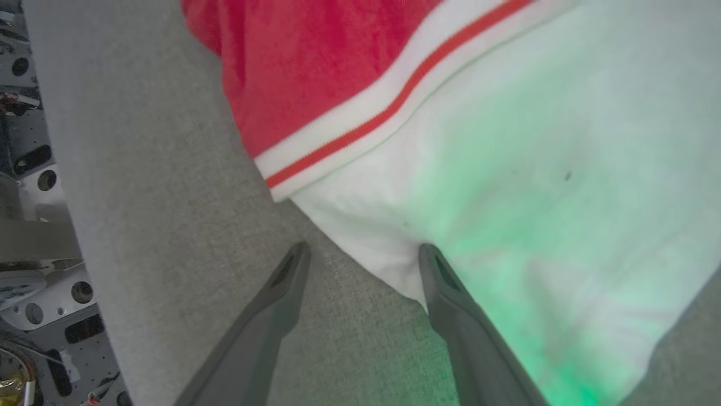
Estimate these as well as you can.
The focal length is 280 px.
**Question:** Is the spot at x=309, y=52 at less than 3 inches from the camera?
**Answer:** no

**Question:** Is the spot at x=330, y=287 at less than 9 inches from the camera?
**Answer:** yes

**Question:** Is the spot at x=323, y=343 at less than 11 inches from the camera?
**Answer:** yes

